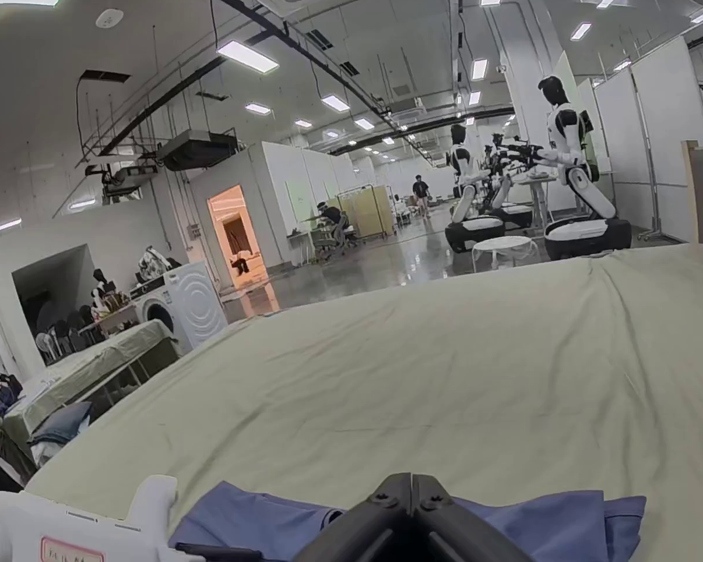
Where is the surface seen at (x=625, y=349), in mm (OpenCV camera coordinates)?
(416, 90, 380)

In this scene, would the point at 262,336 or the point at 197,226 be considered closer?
the point at 262,336

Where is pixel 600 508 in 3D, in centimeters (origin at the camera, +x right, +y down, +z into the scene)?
(17.6, 16.0, 15.1)

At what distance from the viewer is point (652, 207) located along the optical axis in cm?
238.2

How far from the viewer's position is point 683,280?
52.0 cm

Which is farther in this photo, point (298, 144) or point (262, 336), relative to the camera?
point (298, 144)

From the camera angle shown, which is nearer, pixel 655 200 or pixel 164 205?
pixel 655 200

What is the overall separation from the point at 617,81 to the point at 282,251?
7.110m

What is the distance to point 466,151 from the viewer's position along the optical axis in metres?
3.590

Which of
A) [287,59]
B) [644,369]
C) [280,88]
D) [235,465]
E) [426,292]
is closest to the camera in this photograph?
[644,369]

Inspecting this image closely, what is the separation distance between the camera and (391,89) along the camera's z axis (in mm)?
7879

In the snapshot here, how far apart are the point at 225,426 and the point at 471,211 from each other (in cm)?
449.9

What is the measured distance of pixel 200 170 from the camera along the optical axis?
783.2cm

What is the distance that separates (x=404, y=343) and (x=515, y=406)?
322 millimetres

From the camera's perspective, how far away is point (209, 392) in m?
0.741

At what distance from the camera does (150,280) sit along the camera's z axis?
8.741 feet

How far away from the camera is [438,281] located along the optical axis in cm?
111.8

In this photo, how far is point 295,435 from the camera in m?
0.456

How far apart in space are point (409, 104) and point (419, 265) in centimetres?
553.1

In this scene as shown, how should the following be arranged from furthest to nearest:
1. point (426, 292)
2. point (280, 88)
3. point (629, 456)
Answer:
point (280, 88), point (426, 292), point (629, 456)

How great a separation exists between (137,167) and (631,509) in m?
8.487

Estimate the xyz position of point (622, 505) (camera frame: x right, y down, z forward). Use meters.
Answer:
(0.201, 0.164, 0.149)

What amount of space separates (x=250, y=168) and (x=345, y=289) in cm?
494.4
